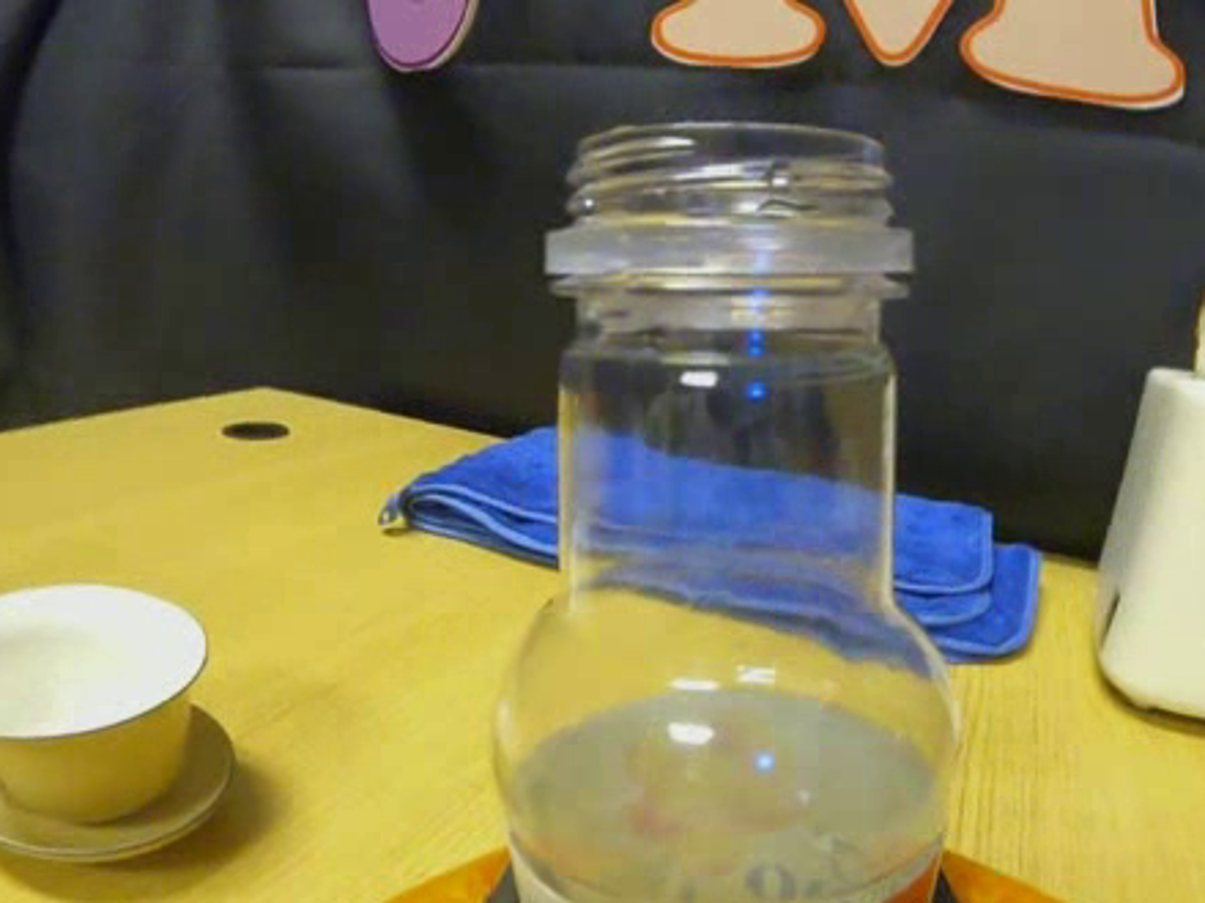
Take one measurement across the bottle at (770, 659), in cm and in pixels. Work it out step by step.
True size: about 5.0 cm
Endpoints: (529, 633), (948, 679)
Apparent size = sqrt((948 - 529)^2 + (679 - 633)^2) = 422 px
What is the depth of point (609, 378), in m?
0.088
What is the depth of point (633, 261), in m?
0.085
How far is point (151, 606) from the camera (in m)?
0.226
